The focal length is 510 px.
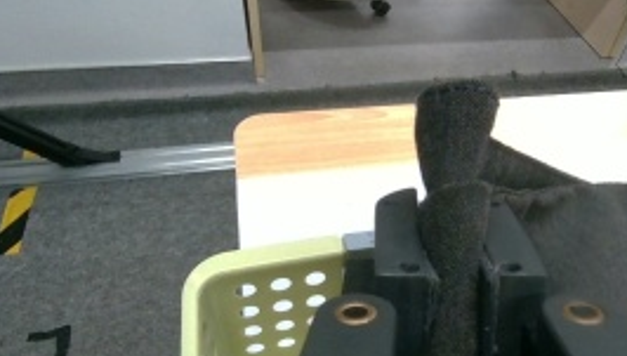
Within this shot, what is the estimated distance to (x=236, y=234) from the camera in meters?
1.117

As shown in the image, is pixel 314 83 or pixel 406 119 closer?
pixel 406 119

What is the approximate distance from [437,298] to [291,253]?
0.469 ft

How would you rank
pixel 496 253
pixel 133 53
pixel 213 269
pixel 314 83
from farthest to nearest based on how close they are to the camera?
pixel 314 83
pixel 133 53
pixel 213 269
pixel 496 253

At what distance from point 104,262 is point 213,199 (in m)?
0.254

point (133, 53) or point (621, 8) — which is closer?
point (133, 53)

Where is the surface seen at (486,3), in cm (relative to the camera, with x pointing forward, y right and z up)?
(187.4, 65.0, 65.5)

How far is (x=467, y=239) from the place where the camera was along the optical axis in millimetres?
84

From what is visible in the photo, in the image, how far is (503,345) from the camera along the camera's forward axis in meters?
0.076

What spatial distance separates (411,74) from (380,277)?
1.520 metres

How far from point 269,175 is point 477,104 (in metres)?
0.277

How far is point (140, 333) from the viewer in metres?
0.957

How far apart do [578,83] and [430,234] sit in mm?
1667

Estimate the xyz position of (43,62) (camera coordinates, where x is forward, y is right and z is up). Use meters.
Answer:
(1.368, -0.653, 0.281)

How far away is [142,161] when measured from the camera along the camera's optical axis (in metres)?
1.260

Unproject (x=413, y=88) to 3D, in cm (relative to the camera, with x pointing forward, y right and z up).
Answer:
(148.5, 29.6, 26.2)

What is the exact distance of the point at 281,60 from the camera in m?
1.577

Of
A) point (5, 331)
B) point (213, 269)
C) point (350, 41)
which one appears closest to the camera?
point (213, 269)

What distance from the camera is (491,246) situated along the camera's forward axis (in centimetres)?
8.4

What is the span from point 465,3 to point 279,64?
79.4 cm

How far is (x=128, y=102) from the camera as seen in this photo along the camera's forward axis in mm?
1426

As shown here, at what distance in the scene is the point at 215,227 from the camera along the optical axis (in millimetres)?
1131

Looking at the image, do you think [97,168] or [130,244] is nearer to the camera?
[130,244]
